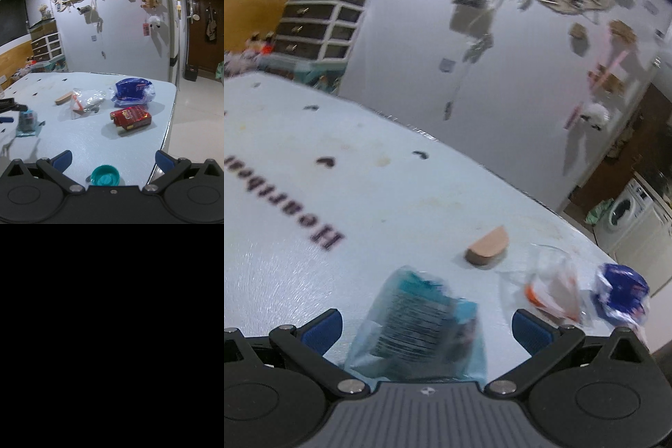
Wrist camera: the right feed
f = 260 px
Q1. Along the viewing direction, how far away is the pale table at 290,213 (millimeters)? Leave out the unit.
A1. 225

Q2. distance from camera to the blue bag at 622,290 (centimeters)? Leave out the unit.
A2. 32.9

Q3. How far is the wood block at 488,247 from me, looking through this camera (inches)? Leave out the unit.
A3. 11.5

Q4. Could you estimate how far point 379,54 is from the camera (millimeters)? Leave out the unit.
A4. 916

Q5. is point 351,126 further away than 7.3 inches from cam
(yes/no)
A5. yes

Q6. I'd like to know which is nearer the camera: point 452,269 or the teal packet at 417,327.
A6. teal packet at 417,327

